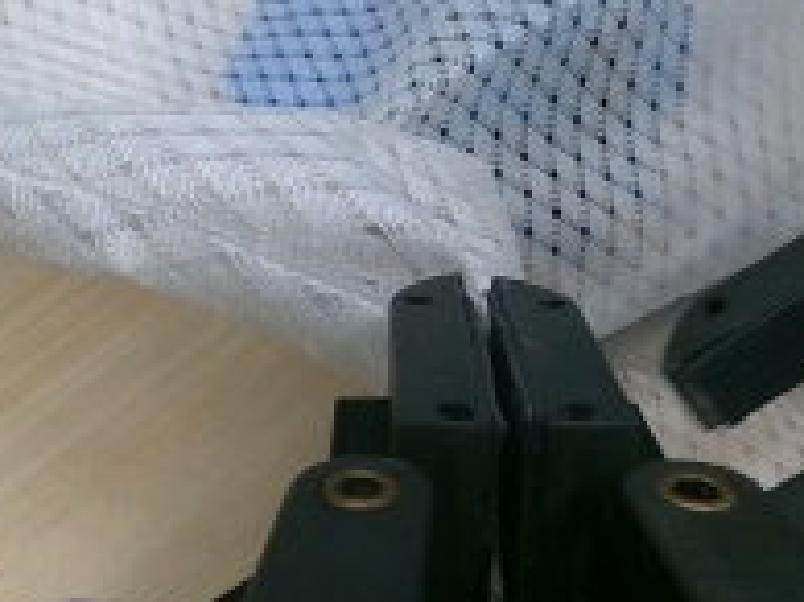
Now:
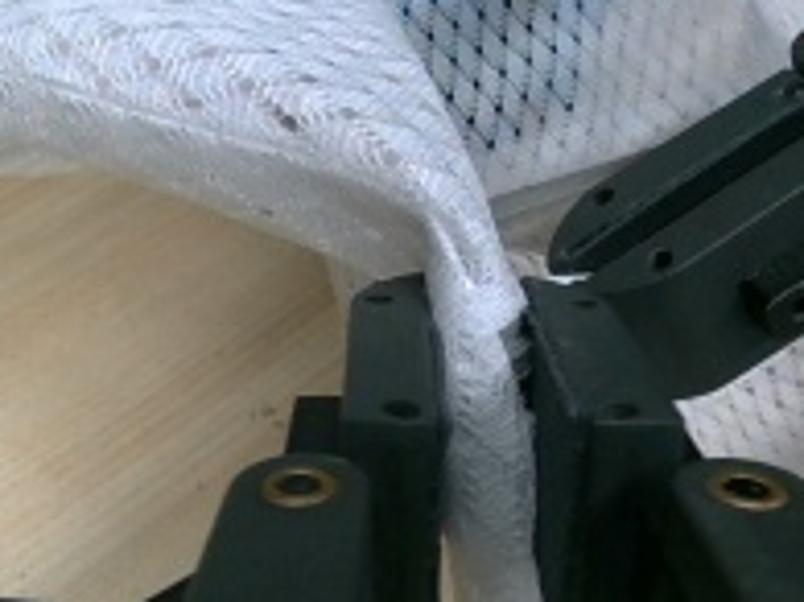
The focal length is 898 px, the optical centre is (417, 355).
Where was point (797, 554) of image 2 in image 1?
on the gripper
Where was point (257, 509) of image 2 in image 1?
on the gripper
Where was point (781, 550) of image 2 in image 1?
on the gripper
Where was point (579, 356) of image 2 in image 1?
on the gripper
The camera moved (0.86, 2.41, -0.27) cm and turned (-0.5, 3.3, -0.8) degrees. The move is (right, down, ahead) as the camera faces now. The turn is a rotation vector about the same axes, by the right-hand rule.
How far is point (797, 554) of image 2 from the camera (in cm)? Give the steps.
Same point in image 1: it moves with the camera, so can't triangulate
Estimated depth ~ 6.2 cm
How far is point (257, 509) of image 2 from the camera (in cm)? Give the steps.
Same point in image 1: it moves with the camera, so can't triangulate
Estimated depth ~ 6.8 cm
